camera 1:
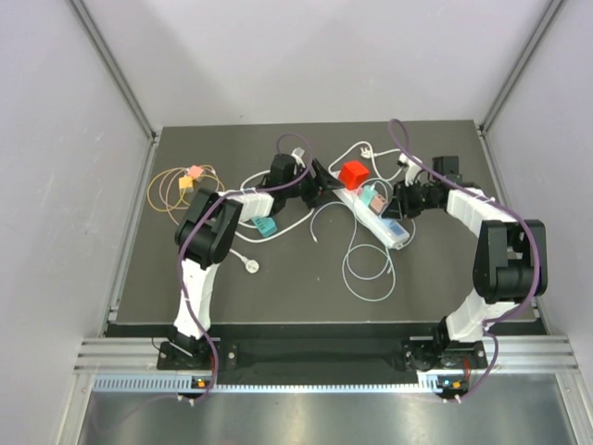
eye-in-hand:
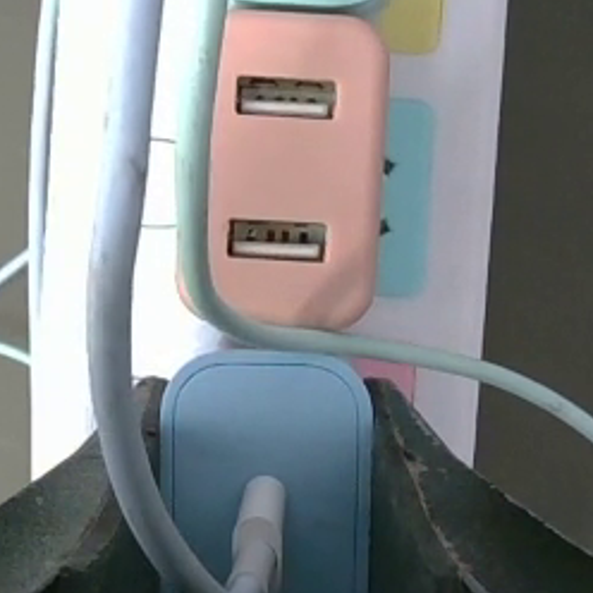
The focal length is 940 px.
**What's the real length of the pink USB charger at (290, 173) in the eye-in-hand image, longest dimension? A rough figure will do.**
Approx. 39 millimetres

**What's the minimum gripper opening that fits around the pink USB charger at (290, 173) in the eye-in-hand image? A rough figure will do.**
Approx. 22 millimetres

